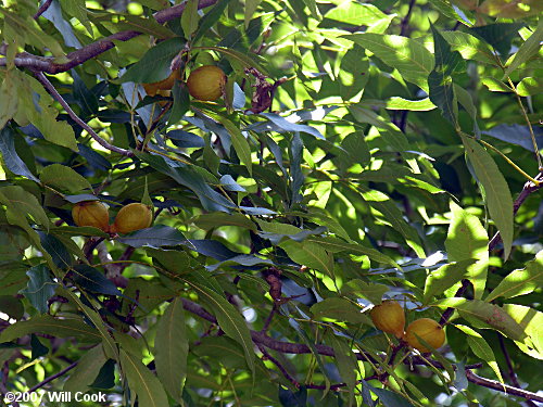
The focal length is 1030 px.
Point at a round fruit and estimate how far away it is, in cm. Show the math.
Pixel: (133, 218)
Endpoints: (111, 227), (151, 211)
Size in the image = sqrt((151 - 111)^2 + (227 - 211)^2) = 43 px
Actual size: about 3.3 cm
Depth = focal length * actual size / size in the image = 1030 * 3.3 / 43 = 79.0 cm
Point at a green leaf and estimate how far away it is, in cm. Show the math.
Pixel: (493, 190)
Endpoints: (469, 138), (508, 255)
Size in the image = sqrt((508 - 469)^2 + (255 - 138)^2) = 123 px
Actual size: about 9.3 cm
Depth = focal length * actual size / size in the image = 1030 * 9.3 / 123 = 77.9 cm
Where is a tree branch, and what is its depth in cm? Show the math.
Pixel: (361, 357)
Endpoints: (185, 308), (540, 396)
Size in the image = sqrt((540 - 185)^2 + (396 - 308)^2) = 366 px
Actual size: about 32.3 cm
Depth = focal length * actual size / size in the image = 1030 * 32.3 / 366 = 90.9 cm
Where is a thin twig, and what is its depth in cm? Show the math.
Pixel: (77, 118)
Endpoints: (35, 74), (131, 156)
Size in the image = sqrt((131 - 35)^2 + (156 - 74)^2) = 126 px
Actual size: about 9.6 cm
Depth = focal length * actual size / size in the image = 1030 * 9.6 / 126 = 78.5 cm
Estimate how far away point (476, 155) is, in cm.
78.4
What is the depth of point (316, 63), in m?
1.12
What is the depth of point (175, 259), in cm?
77.6
